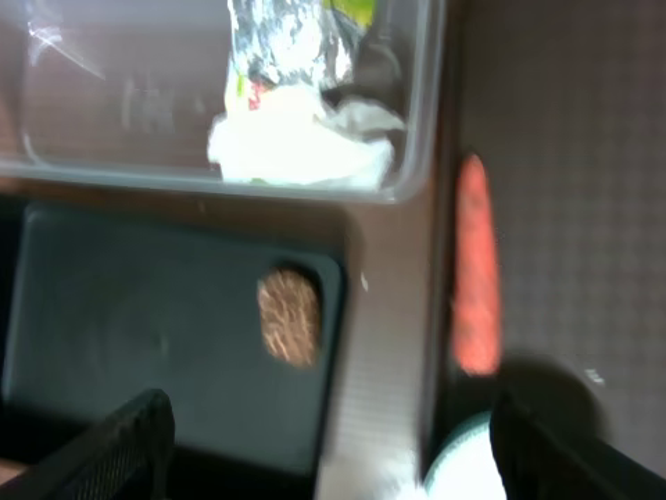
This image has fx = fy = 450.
1. In normalised coordinates running from -1 at the left edge to +1 at the right edge, is the orange carrot's horizontal coordinate positive or negative?
Positive
2. Which half of the photo would you search to find the orange carrot, left or right?
Right
